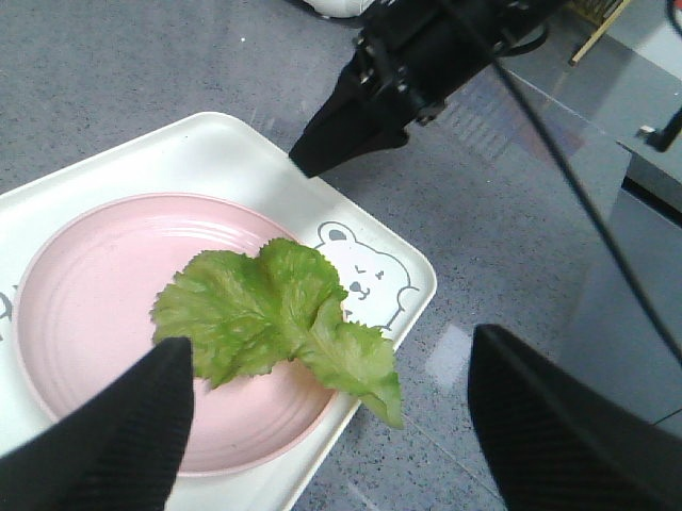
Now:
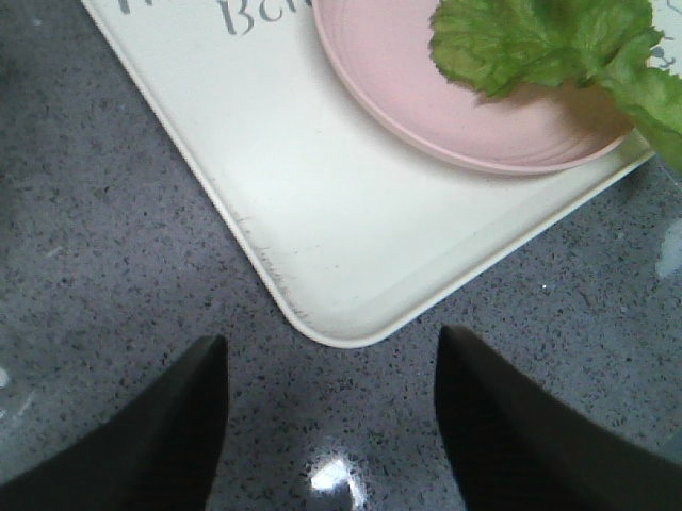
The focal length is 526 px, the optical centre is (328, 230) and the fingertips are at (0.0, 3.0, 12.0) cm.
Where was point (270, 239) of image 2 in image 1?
out of view
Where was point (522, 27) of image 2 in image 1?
[237, 304]
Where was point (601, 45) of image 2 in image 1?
[304, 307]
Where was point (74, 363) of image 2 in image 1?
out of view
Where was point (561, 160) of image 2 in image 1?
[292, 427]
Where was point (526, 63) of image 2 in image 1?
[246, 339]
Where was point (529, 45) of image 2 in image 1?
[245, 320]
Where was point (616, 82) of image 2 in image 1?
[317, 351]
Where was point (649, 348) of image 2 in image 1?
out of view
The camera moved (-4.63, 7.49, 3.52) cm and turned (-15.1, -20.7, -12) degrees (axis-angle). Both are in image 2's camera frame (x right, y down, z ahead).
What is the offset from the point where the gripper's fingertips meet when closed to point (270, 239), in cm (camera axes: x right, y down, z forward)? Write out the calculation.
In image 1: out of view, so can't triangulate
Depth ≈ 25.1 cm
Right of the camera = (x - centre x) × depth / focal length = (270 - 328) × 25.1 / 526 = -2.8 cm
Down from the camera = (y - centre y) × depth / focal length = (239 - 230) × 25.1 / 526 = 0.4 cm
From the fingertips = (right, down, depth) - fingertips = (-2.8, 0.4, 25.1) - (0.0, 3.0, 12.0) = (-2.8, -2.6, 13.1) cm
Would the fingertips close on that exact spot? no
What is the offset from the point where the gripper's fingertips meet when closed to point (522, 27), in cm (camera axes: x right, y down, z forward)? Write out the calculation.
In image 1: (237, 304)
Lens distortion: small
With the camera's turn undone = (237, 304) rotated by (15.1, 20.7, 12) degrees = (430, 164)
Parallax in y = 164 - 27 = 137 px
Pixels from centre = 164 - 230 = -66 px
Depth = (focal length × move down - pixels from centre × move ahead) / parallax = (526 × 7.49 - (-66) × 3.52) / 137 = (3939.74 - (-232.32)) / 137 = 4172.06 / 137 = 30.5 cm
Right of the camera = (x - centre x) × depth / focal length = (522 - 328) × 30.5 / 526 = 11.2 cm
Down from the camera = (y - centre y) × depth / focal length = (27 - 230) × 30.5 / 526 = -11.8 cm
From the fingertips = (right, down, depth) - fingertips = (11.2, -11.8, 30.5) - (0.0, 3.0, 12.0) = (11.2, -14.8, 18.5) cm
Would the fingertips close on that exact spot? no
